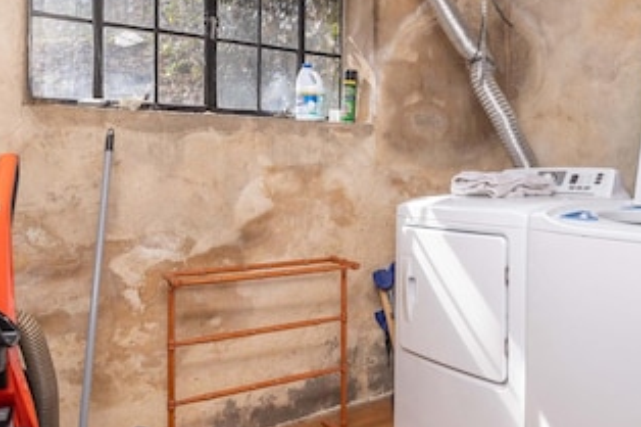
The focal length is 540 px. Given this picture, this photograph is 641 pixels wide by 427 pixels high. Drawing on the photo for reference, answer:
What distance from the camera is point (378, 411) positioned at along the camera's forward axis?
243cm

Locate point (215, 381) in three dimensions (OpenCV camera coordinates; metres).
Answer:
(-0.38, 0.63, 2.14)

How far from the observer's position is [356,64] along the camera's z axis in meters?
2.38

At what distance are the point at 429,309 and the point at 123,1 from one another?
63.5 inches

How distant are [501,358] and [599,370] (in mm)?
360

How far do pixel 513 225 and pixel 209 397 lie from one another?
1176 mm

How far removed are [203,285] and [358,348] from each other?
80 centimetres

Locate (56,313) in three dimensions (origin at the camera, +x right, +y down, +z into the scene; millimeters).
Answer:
(-846, 317, 1866)

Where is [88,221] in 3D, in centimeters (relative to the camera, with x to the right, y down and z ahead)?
(-76, 2, 189)

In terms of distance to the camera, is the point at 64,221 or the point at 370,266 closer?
the point at 64,221

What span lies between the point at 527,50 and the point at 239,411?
2132 mm

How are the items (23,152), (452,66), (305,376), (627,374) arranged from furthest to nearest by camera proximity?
1. (452,66)
2. (305,376)
3. (23,152)
4. (627,374)

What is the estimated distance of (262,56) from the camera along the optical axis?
91.1 inches

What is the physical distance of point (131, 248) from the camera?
1.95 metres

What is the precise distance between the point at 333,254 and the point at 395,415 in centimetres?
70

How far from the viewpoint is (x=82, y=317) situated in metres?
1.91

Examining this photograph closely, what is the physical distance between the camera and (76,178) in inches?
73.0

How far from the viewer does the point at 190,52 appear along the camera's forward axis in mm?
2164

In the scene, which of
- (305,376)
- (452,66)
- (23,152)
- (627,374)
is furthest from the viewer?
(452,66)

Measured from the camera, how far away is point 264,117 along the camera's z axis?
2.15m

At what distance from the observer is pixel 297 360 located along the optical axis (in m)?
2.30

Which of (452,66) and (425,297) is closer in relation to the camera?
(425,297)

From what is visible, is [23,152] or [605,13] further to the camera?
[605,13]
